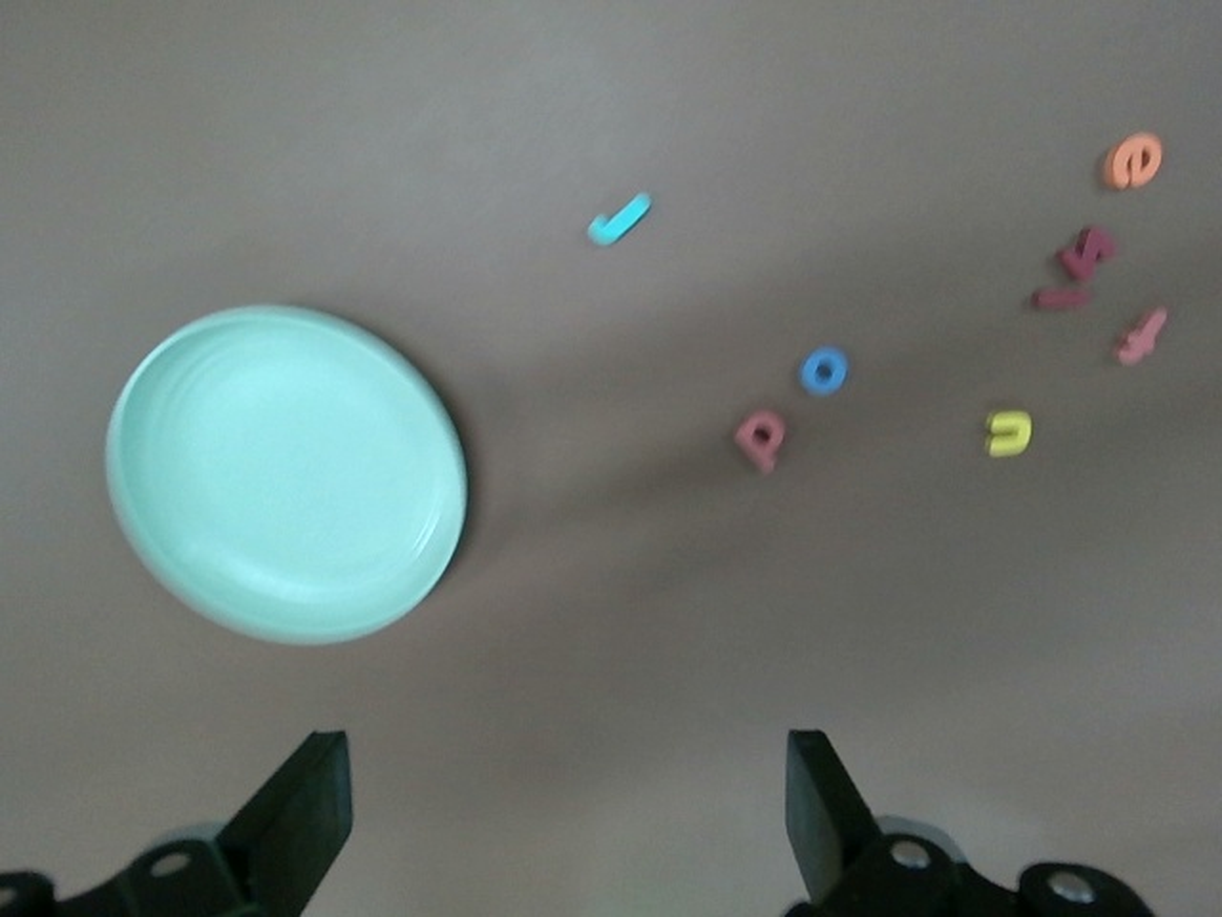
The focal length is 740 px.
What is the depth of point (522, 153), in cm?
38.9
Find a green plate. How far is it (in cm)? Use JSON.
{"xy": [287, 472], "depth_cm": 43.4}
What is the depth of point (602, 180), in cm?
39.4
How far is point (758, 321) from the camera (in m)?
0.420
